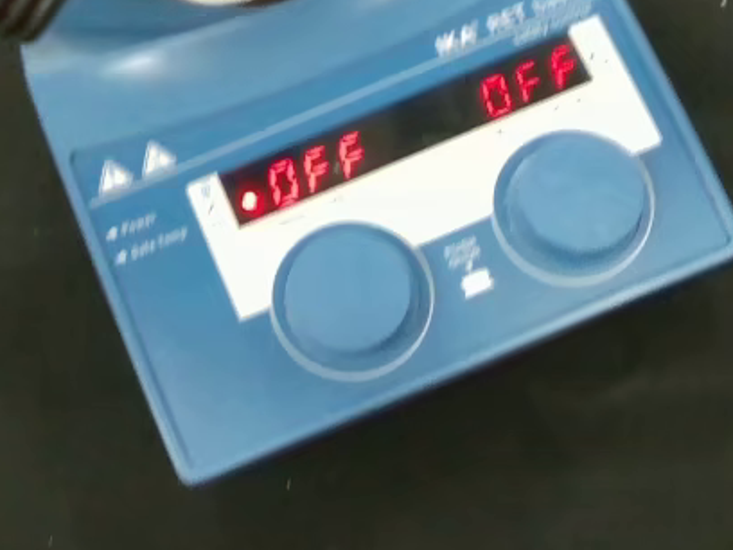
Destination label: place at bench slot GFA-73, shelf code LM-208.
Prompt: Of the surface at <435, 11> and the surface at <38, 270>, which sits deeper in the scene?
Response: The surface at <38, 270>

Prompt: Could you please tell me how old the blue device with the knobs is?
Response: I'm afraid its age can't be told from the photo.

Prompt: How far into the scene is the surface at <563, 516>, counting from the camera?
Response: About 28.5 cm

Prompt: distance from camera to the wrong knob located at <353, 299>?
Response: About 27.3 cm

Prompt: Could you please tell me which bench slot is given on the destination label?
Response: Bench slot GFA-73.

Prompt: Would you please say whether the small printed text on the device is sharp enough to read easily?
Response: No, the image is rather blurry, so much of the small print is hard to read.

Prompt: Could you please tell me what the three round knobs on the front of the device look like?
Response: There are only two knobs, both blue.

